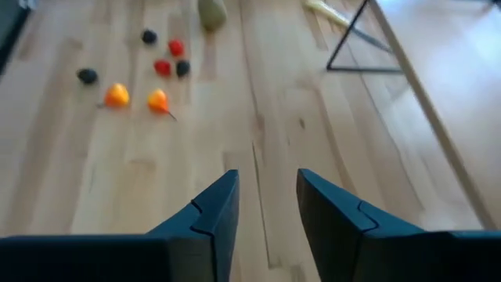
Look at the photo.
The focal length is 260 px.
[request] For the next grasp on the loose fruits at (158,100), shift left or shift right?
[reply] The answer is left.
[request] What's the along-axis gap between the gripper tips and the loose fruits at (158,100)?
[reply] Something like 26.1 cm.
